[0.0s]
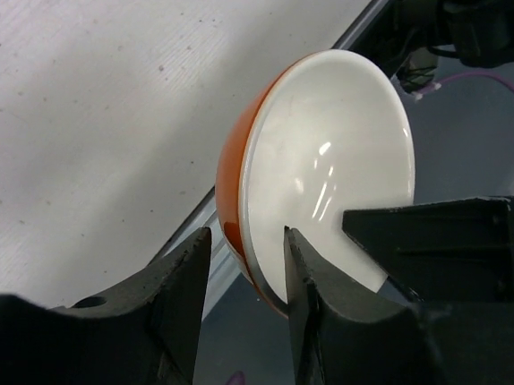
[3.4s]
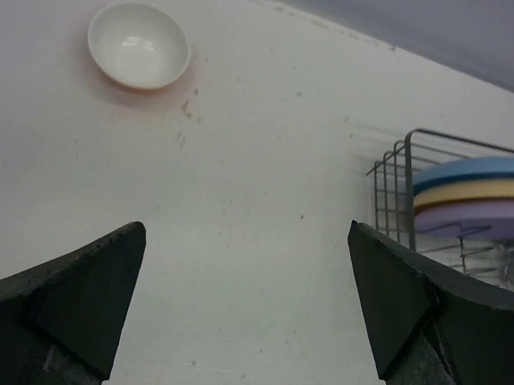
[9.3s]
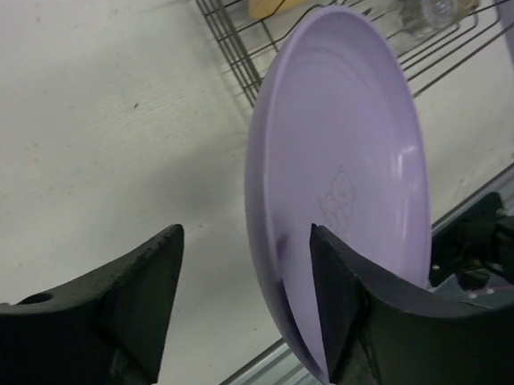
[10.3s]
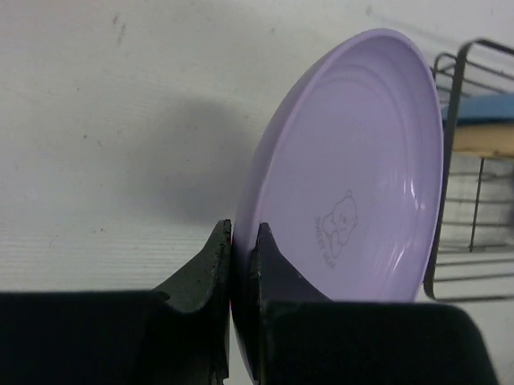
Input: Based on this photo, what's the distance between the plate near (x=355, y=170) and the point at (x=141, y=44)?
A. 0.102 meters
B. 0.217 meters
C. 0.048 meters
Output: B
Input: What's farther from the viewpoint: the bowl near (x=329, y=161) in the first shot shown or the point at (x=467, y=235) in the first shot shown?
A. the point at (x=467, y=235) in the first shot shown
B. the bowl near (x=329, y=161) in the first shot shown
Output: B
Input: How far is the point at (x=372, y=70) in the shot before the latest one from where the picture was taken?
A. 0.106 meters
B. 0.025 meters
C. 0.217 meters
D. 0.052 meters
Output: C
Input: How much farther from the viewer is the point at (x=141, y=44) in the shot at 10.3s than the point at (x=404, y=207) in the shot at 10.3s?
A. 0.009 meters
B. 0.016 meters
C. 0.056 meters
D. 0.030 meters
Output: C
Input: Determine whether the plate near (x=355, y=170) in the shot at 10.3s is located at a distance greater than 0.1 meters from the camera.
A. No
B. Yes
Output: B
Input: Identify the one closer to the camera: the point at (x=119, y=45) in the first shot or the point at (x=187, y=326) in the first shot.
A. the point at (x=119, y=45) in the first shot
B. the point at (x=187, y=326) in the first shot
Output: B
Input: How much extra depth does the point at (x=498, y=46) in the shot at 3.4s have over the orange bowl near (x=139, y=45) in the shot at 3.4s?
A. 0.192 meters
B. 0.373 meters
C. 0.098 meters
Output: A
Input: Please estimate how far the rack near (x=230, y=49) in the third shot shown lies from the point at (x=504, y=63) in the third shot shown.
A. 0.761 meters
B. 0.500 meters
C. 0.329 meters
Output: B
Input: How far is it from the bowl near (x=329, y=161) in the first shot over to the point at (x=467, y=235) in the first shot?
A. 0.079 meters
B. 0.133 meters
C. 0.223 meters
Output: A
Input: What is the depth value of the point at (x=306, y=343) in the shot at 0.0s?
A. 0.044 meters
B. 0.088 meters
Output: B
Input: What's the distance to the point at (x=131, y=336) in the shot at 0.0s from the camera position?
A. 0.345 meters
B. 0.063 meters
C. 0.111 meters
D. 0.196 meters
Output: B
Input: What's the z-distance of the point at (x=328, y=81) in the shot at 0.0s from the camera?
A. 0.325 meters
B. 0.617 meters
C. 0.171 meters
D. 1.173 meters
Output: C
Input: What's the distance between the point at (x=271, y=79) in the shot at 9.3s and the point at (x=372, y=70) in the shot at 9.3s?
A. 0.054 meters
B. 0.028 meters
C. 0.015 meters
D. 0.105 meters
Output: D
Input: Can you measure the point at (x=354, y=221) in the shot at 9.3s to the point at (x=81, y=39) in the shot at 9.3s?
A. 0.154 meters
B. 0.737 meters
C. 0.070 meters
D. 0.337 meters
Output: D
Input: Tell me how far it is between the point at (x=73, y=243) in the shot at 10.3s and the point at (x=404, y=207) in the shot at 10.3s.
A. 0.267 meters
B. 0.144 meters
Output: A
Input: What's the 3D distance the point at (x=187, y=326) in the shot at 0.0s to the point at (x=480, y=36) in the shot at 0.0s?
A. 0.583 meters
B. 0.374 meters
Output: B
